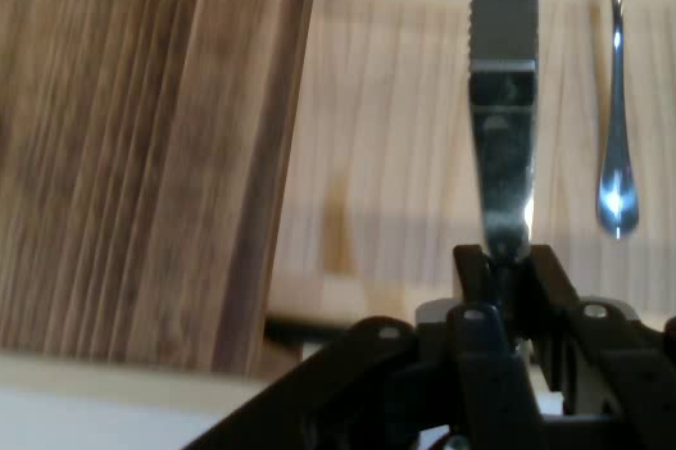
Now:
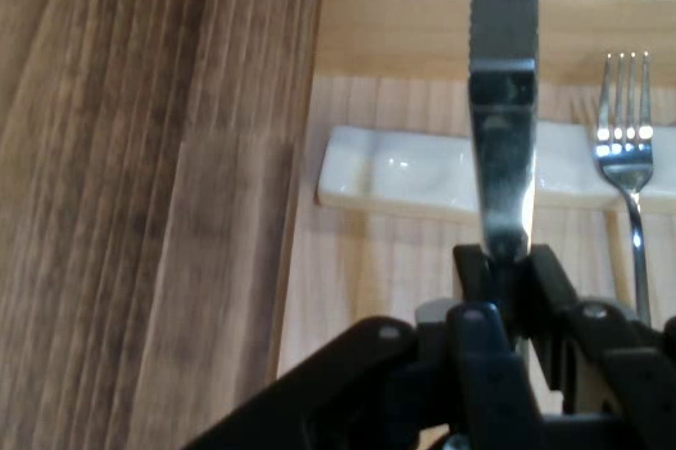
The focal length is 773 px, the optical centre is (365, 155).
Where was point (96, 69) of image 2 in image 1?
out of view
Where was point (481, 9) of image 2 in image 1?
moved
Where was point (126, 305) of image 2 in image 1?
[171, 13]
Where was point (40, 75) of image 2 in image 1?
out of view
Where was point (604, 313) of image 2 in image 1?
on the gripper
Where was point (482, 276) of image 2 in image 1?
on the gripper
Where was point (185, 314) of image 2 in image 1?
[224, 21]
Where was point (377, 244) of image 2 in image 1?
[384, 28]
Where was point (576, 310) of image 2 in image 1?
on the gripper
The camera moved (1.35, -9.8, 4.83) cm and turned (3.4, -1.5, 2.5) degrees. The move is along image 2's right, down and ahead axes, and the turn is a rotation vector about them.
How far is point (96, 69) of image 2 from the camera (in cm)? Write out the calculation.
Same point in image 1: out of view, so can't triangulate
Depth by eye ~ 34.4 cm
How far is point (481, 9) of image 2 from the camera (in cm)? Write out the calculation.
Same point in image 1: it moved, so can't triangulate
Depth by eye ~ 15.0 cm
